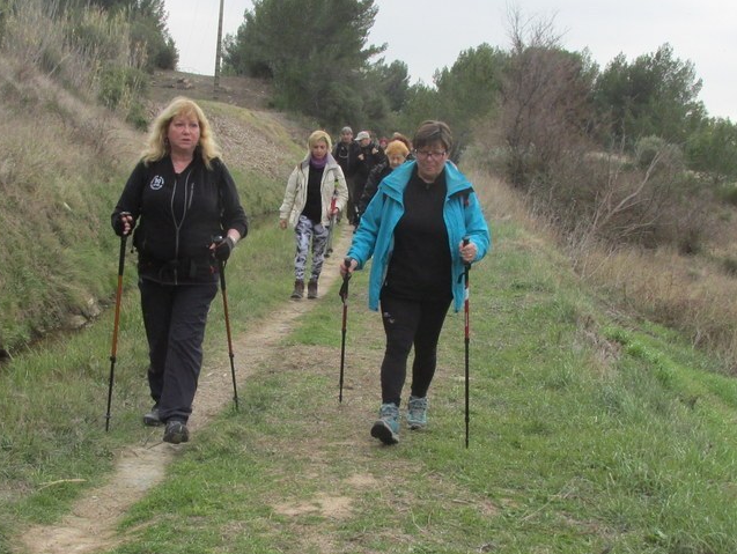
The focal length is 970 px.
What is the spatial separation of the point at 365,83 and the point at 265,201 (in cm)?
2665

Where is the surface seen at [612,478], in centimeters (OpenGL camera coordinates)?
(143, -118, -585)

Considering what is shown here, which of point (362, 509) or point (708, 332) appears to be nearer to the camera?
point (362, 509)

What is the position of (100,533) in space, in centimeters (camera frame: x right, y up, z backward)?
(-143, -137, -520)

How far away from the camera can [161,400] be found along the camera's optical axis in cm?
669

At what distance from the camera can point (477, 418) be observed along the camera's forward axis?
7.35 m

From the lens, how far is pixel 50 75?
2199 centimetres

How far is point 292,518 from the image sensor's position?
17.1 ft

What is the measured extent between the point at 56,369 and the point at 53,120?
11402mm

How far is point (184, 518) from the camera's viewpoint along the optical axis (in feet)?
17.1

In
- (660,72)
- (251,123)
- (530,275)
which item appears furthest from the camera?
(660,72)

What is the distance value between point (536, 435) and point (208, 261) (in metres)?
2.59

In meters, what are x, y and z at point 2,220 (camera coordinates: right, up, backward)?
(-4.63, 0.71, -12.05)

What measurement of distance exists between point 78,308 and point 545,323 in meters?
5.73

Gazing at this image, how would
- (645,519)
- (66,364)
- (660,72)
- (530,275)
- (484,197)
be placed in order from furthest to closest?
(660,72) > (484,197) > (530,275) > (66,364) > (645,519)

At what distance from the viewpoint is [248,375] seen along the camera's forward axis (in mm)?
8719

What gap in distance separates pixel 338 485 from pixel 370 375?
10.4 feet

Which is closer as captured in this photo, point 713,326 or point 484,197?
point 713,326

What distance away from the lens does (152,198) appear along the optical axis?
6.54 metres

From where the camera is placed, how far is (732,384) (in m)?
13.3

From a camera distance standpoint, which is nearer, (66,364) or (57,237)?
(66,364)

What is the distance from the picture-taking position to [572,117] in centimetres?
3526

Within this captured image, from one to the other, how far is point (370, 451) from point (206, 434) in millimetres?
1175
